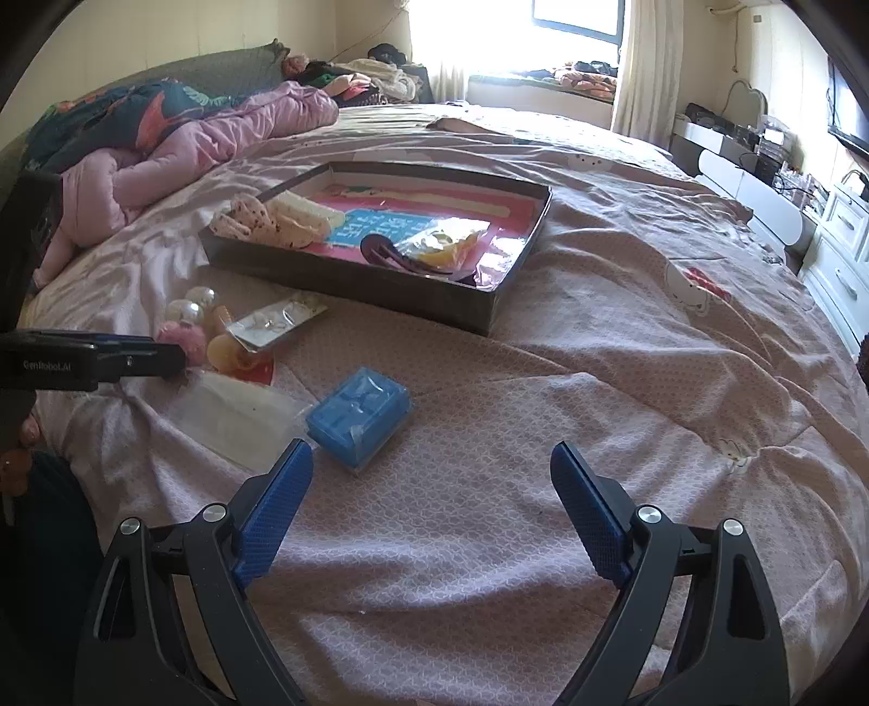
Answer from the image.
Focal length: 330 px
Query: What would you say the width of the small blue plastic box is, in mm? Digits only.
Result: 44
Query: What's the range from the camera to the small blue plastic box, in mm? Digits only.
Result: 141
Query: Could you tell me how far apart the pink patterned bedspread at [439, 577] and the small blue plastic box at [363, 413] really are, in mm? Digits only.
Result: 75
